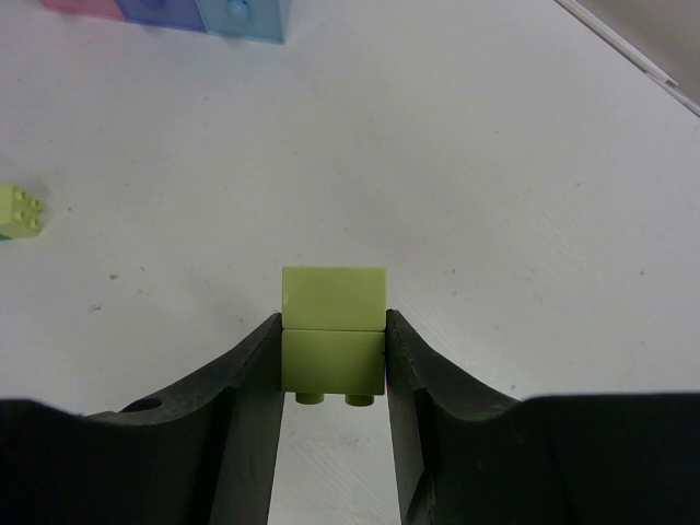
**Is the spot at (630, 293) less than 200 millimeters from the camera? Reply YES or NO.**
NO

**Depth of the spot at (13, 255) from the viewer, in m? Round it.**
0.34 meters

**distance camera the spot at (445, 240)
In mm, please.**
362 millimeters

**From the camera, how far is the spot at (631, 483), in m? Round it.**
0.03 meters

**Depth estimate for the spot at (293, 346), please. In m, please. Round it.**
0.13 meters

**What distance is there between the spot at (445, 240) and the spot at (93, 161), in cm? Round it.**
30 centimeters

